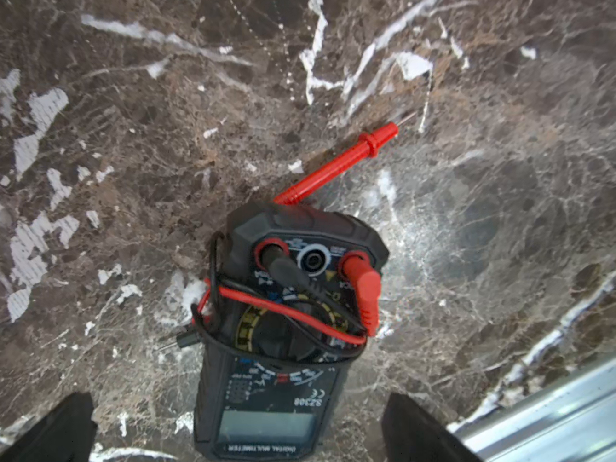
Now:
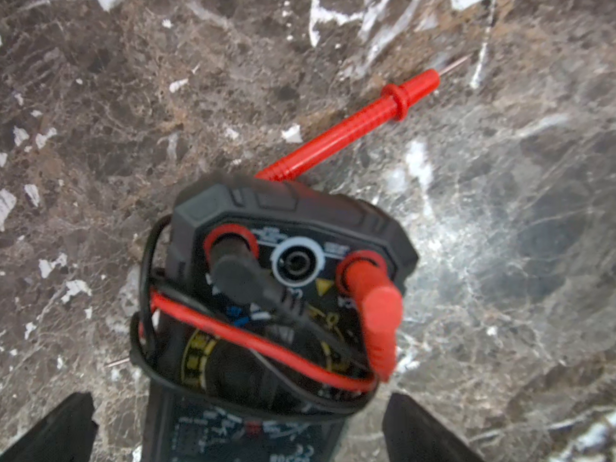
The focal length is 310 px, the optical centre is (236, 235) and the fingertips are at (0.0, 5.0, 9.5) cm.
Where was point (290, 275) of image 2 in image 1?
[308, 268]
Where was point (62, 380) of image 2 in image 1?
[117, 367]
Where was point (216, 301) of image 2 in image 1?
[261, 288]
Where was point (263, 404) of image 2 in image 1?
[293, 358]
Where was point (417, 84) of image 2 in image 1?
[383, 132]
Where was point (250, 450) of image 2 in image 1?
[281, 396]
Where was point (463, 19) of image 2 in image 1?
[411, 86]
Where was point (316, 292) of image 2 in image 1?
[325, 279]
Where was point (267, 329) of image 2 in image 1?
[294, 306]
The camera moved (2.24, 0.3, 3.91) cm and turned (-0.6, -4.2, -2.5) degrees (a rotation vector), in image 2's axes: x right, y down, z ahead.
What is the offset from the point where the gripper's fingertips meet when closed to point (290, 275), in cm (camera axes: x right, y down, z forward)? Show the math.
Same point in image 1: (308, 268)
Lens distortion: small
Corrected for the turn = (308, 268) rotated by (0.6, 4.2, 2.5) degrees = (331, 269)
Parallax in x = 331 - 290 = 41 px
Pixels from centre = 331 - 236 = 95 px
Depth = (focal length * move right - pixels from centre * move ahead) / parallax = (310 * 2.24 - 95 * 3.91) / 41 = (694.4 - 371.45) / 41 = 322.95 / 41 = 7.9 cm
Right of the camera = (x - centre x) * depth / focal length = (290 - 236) * 7.9 / 310 = 1.4 cm
Down from the camera = (y - centre y) * depth / focal length = (275 - 235) * 7.9 / 310 = 1.0 cm
From the fingertips = (right, down, depth) - fingertips = (1.4, 1.0, 7.9) - (0.0, 5.0, 9.5) = (1.4, -4.0, -1.6) cm
Would the fingertips close on that exact spot? no
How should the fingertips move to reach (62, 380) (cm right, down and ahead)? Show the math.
Same point in image 1: (117, 367)
Lens distortion: small
Corrected for the turn = (117, 367) rotated by (0.6, 4.2, 2.5) degrees = (137, 355)
Parallax in x = 137 - 62 = 75 px
Pixels from centre = 137 - 236 = -99 px
Depth = (focal length * move right - pixels from centre * move ahead) / parallax = (310 * 2.24 - (-99) * 3.91) / 75 = (694.4 - (-387.09)) / 75 = 1081.49 / 75 = 14.4 cm
Right of the camera: about -8.1 cm
Down from the camera: about 6.3 cm
From the fingertips = (right, down, depth) - fingertips = (-8.1, 6.3, 14.4) - (0.0, 5.0, 9.5) = (-8.1, 1.3, 4.9) cm
Would the fingertips close on that exact spot? no
